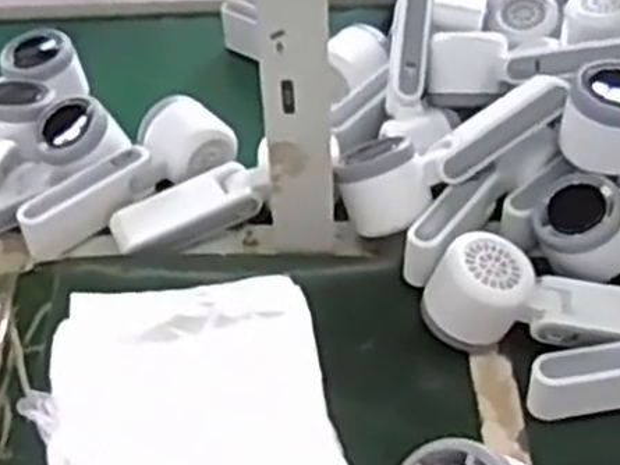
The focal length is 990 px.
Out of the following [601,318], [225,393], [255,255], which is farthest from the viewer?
[255,255]

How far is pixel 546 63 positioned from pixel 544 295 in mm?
177

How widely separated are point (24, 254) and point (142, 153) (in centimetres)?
11.1

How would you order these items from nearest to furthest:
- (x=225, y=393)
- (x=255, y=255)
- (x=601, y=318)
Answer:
(x=225, y=393), (x=601, y=318), (x=255, y=255)

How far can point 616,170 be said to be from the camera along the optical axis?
64.8cm

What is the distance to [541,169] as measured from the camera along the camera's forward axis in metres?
0.681

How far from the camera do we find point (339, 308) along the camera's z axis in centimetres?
64.4

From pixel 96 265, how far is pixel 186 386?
156mm

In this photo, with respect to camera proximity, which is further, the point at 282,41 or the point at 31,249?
the point at 31,249

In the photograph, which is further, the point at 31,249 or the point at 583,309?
the point at 31,249

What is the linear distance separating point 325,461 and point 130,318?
142mm

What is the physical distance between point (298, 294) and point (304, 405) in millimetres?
76

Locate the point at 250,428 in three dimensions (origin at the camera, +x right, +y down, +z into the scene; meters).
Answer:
(-0.033, 0.108, 0.540)

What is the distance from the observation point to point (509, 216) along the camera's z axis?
66.4 cm

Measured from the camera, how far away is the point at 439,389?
613 millimetres

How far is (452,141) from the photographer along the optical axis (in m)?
0.672

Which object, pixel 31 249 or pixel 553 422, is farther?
pixel 31 249

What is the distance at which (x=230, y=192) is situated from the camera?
2.285ft

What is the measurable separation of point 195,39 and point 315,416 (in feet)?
1.404

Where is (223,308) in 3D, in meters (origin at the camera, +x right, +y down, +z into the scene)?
(-0.051, 0.045, 0.585)

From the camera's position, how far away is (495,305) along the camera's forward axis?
589 mm

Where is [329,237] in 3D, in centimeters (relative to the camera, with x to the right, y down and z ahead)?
(1.3, 0.3, 66.9)

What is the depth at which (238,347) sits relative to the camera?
22.44 inches
